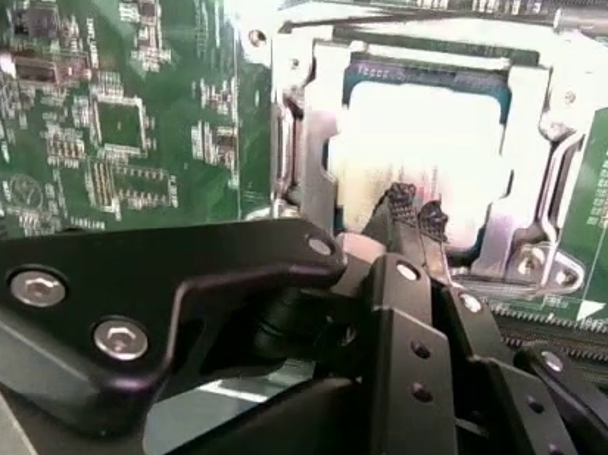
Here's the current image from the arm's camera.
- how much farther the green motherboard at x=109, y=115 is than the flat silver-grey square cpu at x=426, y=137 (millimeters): 35
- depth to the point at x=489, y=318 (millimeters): 120
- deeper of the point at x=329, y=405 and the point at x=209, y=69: point at x=209, y=69
